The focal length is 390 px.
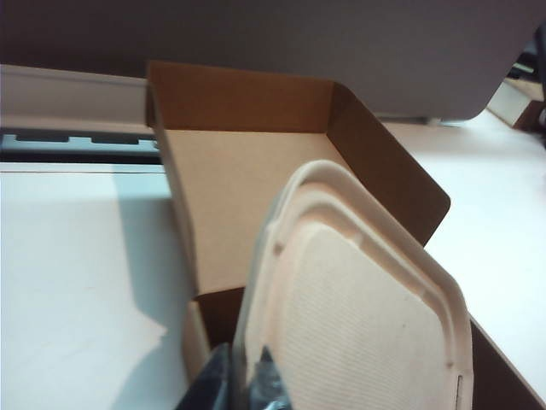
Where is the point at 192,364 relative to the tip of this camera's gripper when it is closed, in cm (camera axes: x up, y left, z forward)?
(-6.3, 4.7, 15.2)

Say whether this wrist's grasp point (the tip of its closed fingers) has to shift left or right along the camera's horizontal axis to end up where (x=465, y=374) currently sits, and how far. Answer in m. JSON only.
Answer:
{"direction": "right", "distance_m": 0.114}

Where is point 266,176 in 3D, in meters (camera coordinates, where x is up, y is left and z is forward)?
(0.027, 0.013, 0.357)

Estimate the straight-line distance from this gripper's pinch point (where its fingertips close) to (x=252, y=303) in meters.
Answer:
0.014

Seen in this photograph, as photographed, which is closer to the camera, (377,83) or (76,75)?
(76,75)

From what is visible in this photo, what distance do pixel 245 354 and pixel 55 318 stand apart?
0.240m

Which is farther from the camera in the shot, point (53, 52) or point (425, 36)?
point (425, 36)

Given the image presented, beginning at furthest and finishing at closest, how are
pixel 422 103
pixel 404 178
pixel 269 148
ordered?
pixel 422 103 → pixel 269 148 → pixel 404 178

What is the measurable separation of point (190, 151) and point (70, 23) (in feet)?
0.700

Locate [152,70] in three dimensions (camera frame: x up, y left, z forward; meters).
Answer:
(0.114, 0.107, 0.326)

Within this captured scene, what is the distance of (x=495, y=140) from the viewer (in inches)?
30.84

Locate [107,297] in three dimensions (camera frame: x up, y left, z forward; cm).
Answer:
(-6.9, 13.1, 29.5)

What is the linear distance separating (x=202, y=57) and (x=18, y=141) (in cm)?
22.3

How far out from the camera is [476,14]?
57.2 centimetres

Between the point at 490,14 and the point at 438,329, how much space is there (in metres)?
0.552

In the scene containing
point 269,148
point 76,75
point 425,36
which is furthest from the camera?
point 425,36

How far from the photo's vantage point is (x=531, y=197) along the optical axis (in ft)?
2.064

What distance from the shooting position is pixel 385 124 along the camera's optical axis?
0.690m

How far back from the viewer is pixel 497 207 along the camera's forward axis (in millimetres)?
573

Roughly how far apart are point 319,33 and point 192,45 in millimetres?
163

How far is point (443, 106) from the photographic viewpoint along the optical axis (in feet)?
2.300

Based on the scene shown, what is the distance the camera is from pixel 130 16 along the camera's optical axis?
425 mm

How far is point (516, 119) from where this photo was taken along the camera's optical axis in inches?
33.72

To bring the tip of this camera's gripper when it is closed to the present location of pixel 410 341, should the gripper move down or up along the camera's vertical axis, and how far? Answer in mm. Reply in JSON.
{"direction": "down", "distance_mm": 30}

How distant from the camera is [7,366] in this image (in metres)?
0.240

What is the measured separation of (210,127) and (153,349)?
8.18 inches

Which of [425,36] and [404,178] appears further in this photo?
[425,36]
